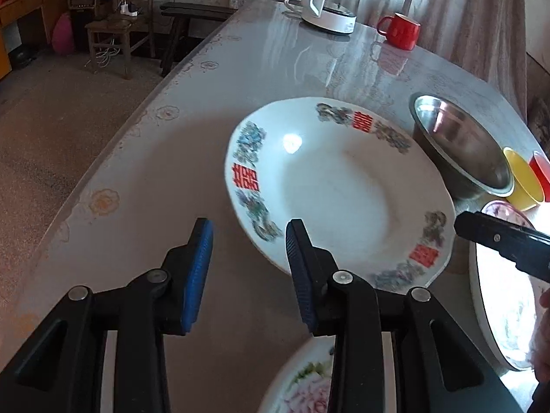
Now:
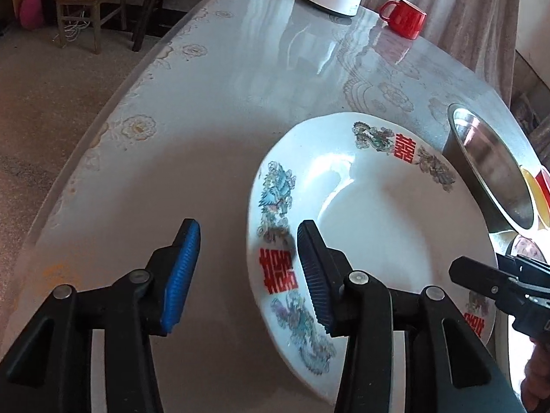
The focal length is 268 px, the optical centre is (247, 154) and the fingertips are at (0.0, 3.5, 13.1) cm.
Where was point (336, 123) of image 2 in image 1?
[302, 104]
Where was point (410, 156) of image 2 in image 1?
[368, 127]
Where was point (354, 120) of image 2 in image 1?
[318, 102]
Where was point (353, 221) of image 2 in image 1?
[314, 181]
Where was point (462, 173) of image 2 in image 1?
[420, 141]
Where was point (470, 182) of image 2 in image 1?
[427, 148]
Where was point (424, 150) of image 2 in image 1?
[380, 123]
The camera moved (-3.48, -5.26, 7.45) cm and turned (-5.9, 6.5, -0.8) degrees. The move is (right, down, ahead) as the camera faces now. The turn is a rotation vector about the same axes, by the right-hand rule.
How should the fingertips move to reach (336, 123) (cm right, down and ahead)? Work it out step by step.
Match in image 1: (302, 104)
Lens distortion: small
Without the rotation = (302, 104) rotated by (5.9, -6.5, 0.8) degrees = (273, 76)
Parallax in x = 273 - 336 = -63 px
Pixels from centre = 273 - 247 = 26 px
Depth = (focal length · move right - pixels from centre · move ahead) / parallax = (268 · (-3.48) - 26 · 7.45) / (-63) = (-932.64 - 193.7) / (-63) = -1126.34 / (-63) = 17.9 cm
Right of the camera ≈ 6.2 cm
Down from the camera ≈ -2.2 cm
From the fingertips = (right, down, depth) - fingertips = (6.2, -2.2, 17.9) - (0.0, 3.5, 13.1) = (6.2, -5.7, 4.8) cm
If I closed now, would that point be between the fingertips? no
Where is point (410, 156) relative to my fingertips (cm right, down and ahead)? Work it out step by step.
Match in image 1: (368, 127)
Lens distortion: too large to triangulate
Depth by eye ≈ 18.1 cm
Right of the camera ≈ 12.8 cm
Down from the camera ≈ 0.1 cm
From the fingertips = (right, down, depth) - fingertips = (12.8, 0.1, 18.1) - (0.0, 3.5, 13.1) = (12.8, -3.4, 5.0) cm
If I closed now, would that point be between the fingertips? no
